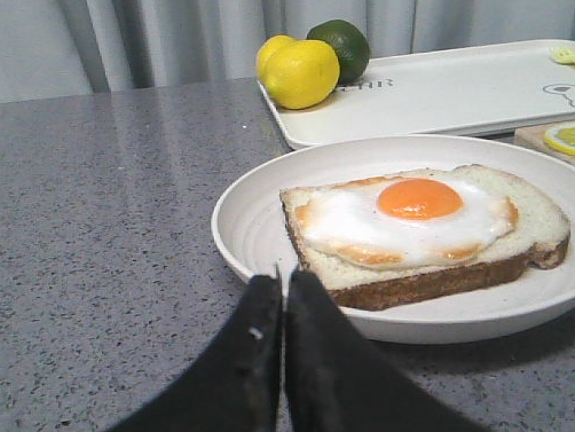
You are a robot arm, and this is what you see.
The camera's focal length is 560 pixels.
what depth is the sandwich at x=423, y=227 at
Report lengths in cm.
26.8 cm
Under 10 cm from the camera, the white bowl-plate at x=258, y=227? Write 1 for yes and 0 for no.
0
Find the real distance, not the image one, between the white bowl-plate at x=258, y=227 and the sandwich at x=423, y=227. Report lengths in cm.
9.3 cm
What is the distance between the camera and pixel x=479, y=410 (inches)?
7.9 in
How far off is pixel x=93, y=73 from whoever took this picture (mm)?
687 mm
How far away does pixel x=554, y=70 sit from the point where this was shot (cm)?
58.8 cm
